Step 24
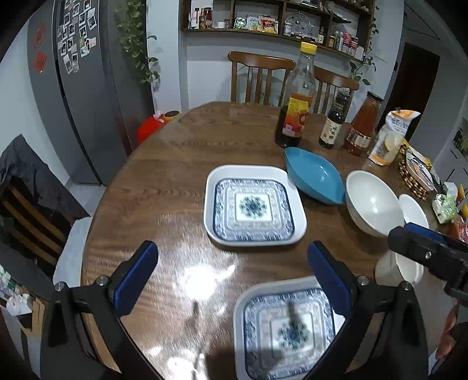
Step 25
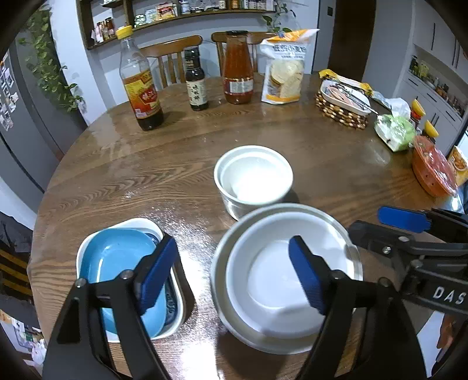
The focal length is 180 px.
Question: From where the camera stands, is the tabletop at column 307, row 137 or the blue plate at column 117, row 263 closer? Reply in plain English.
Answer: The blue plate is the nearer one.

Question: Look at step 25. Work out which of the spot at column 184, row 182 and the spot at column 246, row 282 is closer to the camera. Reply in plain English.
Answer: That would be the spot at column 246, row 282.

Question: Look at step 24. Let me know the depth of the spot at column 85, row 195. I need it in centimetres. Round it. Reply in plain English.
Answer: The spot at column 85, row 195 sits about 117 cm away.

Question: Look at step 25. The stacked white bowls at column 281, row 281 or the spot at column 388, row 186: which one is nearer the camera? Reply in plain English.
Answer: That's the stacked white bowls at column 281, row 281.

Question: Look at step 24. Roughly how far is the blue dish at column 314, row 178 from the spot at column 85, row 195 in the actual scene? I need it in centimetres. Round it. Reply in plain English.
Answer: Close to 170 cm.

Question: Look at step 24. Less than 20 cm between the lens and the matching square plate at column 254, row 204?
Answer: No

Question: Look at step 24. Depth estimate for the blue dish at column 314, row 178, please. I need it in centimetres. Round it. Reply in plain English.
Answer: Somewhere near 34 cm.

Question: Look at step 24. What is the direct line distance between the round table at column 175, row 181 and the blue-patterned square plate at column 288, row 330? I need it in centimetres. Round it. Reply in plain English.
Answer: 29 cm

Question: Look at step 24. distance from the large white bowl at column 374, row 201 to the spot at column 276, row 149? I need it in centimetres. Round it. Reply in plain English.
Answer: My estimate is 25 cm.

